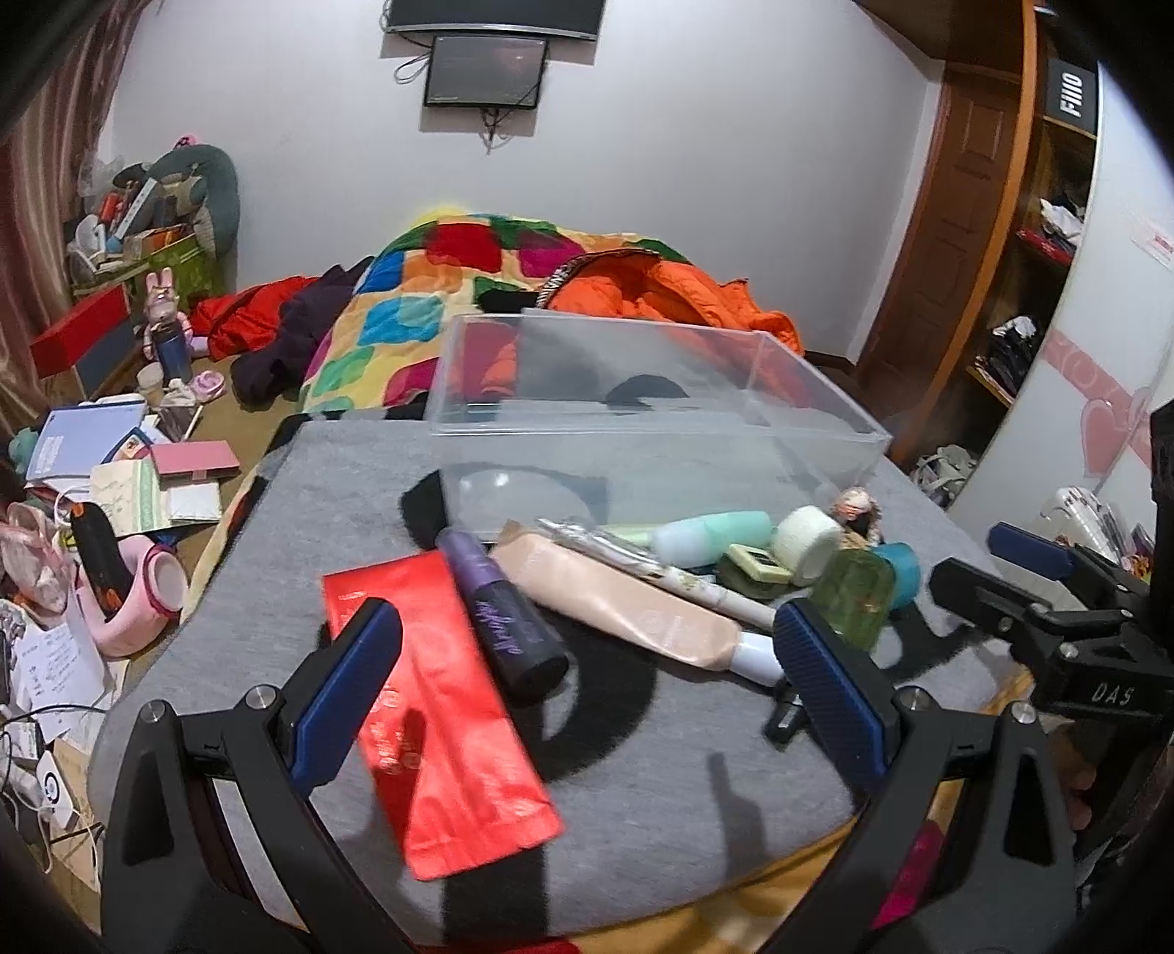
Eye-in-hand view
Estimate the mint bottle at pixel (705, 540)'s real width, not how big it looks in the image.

Just about 1.0 inches.

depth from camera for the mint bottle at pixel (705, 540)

Roughly 8.7 inches from the viewpoint.

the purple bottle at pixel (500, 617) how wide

1.0 inches or so.

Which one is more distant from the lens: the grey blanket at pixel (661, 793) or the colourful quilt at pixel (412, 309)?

It's the colourful quilt.

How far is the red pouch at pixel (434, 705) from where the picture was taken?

5.4 inches.

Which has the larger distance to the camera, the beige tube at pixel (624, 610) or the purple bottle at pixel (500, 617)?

Looks like the beige tube.

